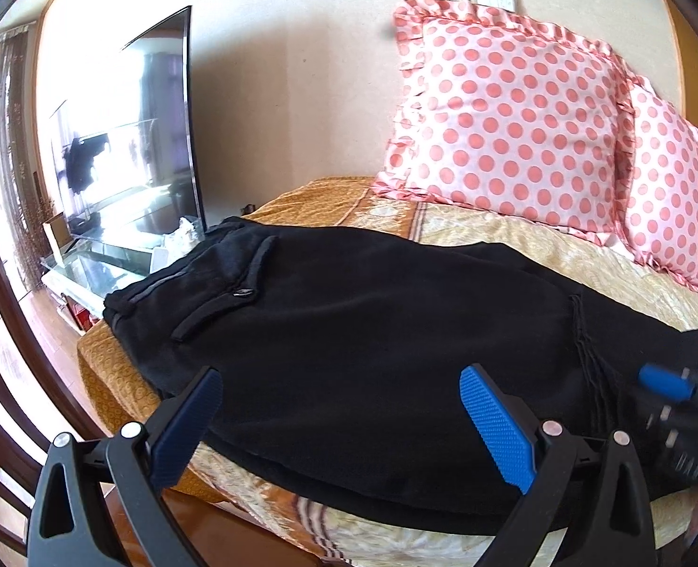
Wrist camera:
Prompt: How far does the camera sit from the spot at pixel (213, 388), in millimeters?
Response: approximately 96 mm

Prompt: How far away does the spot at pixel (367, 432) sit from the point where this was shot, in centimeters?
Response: approximately 12.5 cm

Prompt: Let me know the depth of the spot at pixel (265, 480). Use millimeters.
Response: approximately 111 mm

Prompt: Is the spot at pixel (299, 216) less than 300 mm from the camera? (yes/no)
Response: no

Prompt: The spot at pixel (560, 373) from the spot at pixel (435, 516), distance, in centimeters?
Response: approximately 13.1 cm

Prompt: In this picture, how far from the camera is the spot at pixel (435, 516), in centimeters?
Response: approximately 9.0 cm

